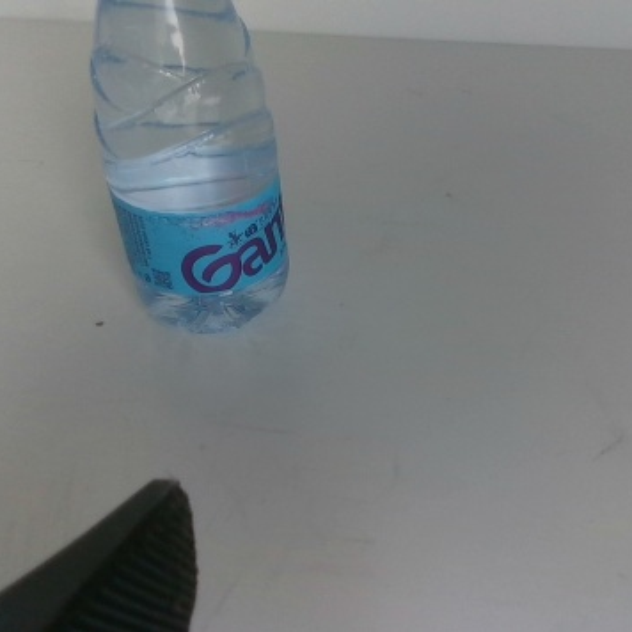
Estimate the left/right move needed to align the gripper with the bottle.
Left: 7.7 cm

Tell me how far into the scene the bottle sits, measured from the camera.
Around 27.5 cm

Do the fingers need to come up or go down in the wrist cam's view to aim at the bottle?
Up

